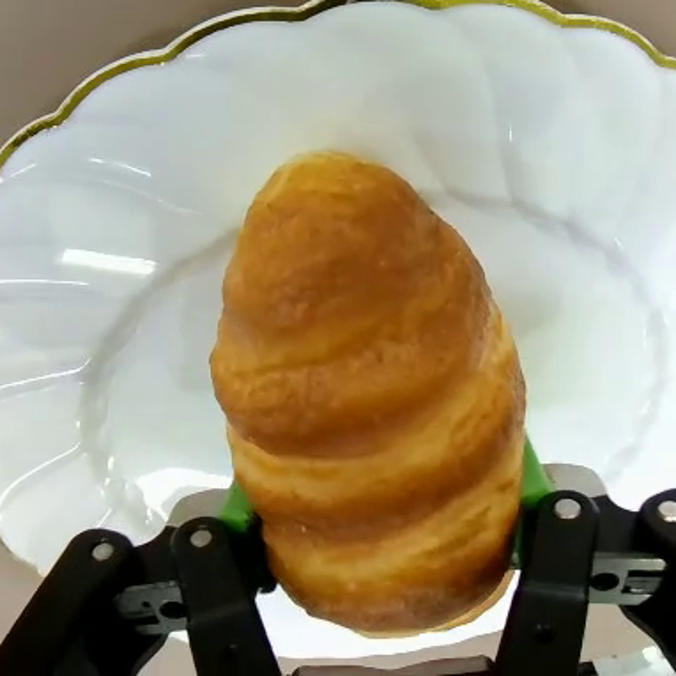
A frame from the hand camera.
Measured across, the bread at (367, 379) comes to 5.0 cm.
